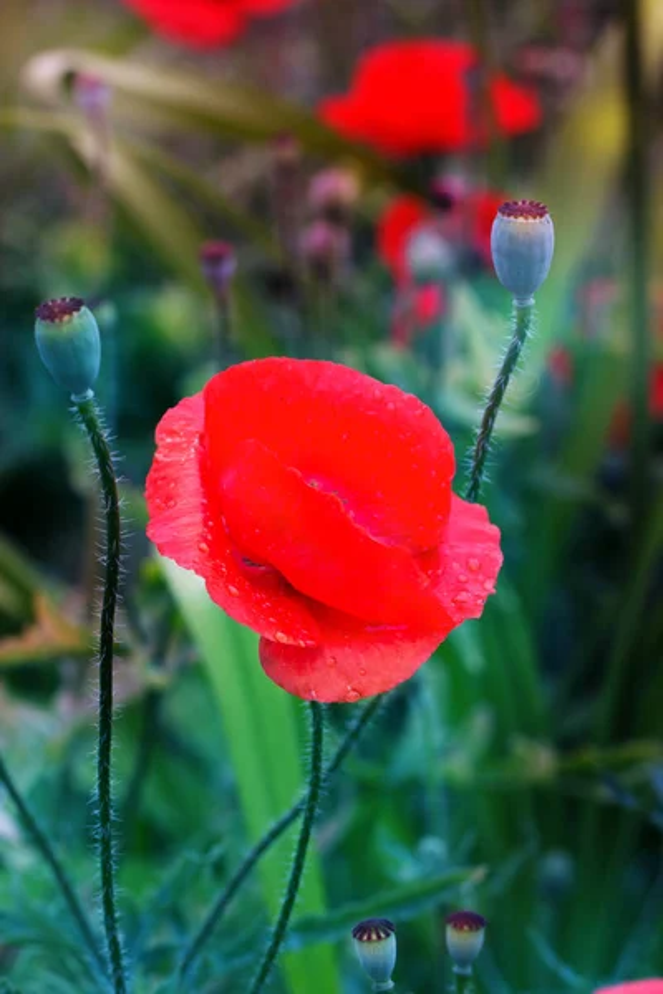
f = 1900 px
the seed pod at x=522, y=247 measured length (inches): 0.7
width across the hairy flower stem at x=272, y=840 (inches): 0.1
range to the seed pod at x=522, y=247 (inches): 12.5
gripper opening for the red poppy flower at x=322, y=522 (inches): 2.3
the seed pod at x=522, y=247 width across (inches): 0.4
